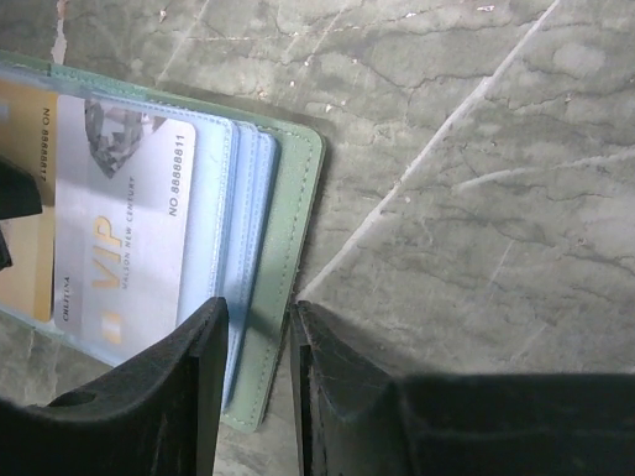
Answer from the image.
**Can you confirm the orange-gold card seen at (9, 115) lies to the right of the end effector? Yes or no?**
No

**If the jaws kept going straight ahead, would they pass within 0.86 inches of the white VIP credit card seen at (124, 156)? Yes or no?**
No

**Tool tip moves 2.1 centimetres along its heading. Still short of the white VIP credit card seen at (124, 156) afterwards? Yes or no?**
Yes

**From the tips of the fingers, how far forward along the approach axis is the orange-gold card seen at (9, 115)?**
Roughly 6.0 centimetres

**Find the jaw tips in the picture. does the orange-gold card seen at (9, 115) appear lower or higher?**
Higher

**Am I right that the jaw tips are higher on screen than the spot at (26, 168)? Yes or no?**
No

